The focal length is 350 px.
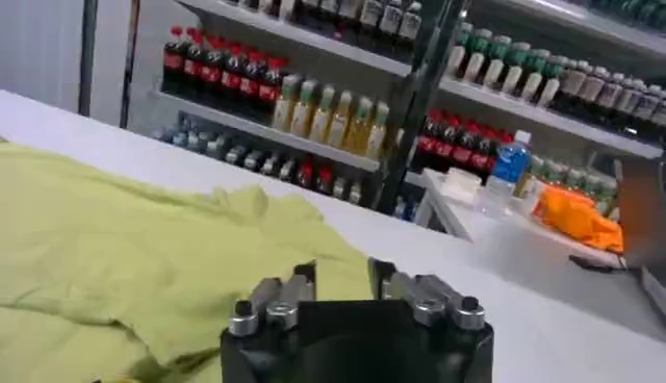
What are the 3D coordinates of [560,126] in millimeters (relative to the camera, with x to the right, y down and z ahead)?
(828, -265, 1266)

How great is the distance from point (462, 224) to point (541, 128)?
1126 mm

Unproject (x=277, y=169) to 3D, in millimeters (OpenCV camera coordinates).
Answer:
(-233, -113, 1349)

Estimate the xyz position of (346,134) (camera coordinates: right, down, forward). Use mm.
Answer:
(33, -235, 1282)

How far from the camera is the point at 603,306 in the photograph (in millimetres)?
518

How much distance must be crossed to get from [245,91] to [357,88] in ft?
1.763

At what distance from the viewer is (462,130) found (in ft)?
4.237

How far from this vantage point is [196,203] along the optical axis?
0.405 m

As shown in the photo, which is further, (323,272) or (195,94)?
(195,94)

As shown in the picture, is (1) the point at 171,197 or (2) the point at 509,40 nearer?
(1) the point at 171,197

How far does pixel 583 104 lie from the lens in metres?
1.267

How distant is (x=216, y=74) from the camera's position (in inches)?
48.60

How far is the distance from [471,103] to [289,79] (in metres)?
0.782

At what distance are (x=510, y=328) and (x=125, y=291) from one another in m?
0.379

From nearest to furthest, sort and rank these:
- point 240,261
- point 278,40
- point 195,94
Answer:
1. point 240,261
2. point 195,94
3. point 278,40

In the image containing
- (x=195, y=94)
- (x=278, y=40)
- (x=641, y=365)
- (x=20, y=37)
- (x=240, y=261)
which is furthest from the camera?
(x=20, y=37)

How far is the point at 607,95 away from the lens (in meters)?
1.231

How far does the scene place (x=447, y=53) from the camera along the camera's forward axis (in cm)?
108.9

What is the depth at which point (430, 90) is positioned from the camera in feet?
3.635

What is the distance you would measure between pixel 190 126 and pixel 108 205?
4.127 ft

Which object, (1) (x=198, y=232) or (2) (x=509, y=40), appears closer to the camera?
(1) (x=198, y=232)

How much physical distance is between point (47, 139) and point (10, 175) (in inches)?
5.02

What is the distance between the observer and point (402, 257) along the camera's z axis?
461 millimetres
